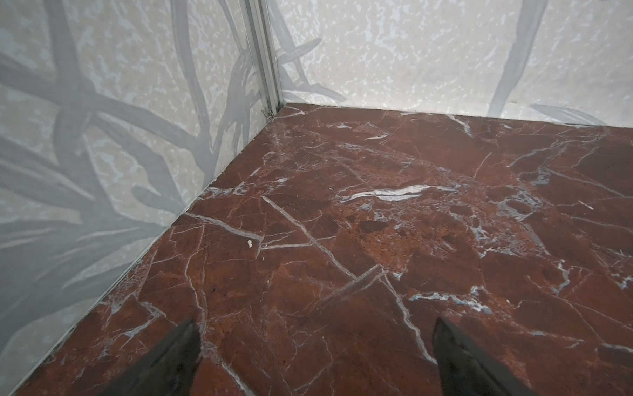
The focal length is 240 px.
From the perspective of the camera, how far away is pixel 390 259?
0.675 ft

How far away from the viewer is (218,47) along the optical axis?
1.169 ft

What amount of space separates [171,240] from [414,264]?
23.6 cm

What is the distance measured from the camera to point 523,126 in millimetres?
323

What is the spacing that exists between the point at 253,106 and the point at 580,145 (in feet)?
1.582

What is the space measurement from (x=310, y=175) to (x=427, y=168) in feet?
0.463

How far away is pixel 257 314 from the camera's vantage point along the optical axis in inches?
7.26

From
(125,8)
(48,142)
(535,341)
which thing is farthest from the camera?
(125,8)

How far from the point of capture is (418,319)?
0.172m

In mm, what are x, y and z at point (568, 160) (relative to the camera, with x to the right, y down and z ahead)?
(288, -41, 270)

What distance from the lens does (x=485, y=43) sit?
1.082 ft

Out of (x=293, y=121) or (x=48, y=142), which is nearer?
(x=48, y=142)

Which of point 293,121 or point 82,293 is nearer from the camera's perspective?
point 82,293

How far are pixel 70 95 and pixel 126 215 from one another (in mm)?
123

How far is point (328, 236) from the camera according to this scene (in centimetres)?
22.8

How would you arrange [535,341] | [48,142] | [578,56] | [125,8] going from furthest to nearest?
[578,56] > [125,8] > [48,142] > [535,341]

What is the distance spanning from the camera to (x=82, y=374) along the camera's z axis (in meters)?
0.168

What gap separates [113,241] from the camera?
0.266 m

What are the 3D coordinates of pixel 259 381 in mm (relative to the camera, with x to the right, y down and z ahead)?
(-37, 112, 155)

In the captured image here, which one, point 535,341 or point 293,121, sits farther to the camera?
point 293,121

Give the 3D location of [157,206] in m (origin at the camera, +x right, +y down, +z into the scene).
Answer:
(-0.208, 0.010, 0.308)

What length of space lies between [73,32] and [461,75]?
1.532 ft

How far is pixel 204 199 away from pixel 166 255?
7.4 centimetres
